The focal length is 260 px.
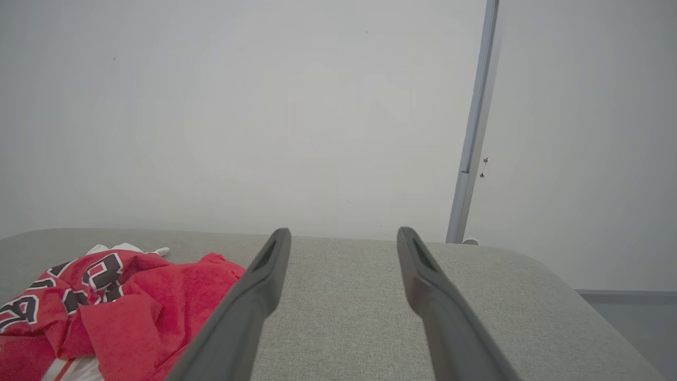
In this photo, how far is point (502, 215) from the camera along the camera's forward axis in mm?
650

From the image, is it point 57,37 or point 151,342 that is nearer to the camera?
point 151,342

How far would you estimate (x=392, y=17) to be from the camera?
0.51m

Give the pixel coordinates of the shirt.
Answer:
(122,313)

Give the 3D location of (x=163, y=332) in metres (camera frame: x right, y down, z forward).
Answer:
(-0.157, 0.129, 0.230)

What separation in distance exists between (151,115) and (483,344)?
71.6 centimetres

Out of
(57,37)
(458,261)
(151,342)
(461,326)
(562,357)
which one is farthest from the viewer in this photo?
(57,37)

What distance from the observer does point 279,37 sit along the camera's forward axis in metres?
0.52

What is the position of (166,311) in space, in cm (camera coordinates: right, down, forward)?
(-16.5, 11.7, 24.7)

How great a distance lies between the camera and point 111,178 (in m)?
0.63

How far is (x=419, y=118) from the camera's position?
56.4 cm

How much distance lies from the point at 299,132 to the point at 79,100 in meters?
0.51

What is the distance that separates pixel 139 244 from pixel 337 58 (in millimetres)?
520

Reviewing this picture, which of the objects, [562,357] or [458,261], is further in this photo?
[458,261]

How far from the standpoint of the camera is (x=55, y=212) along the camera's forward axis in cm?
66.6

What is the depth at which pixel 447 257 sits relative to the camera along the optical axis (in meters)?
0.43

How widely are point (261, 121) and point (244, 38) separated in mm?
167

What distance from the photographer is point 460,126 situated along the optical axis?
566 mm
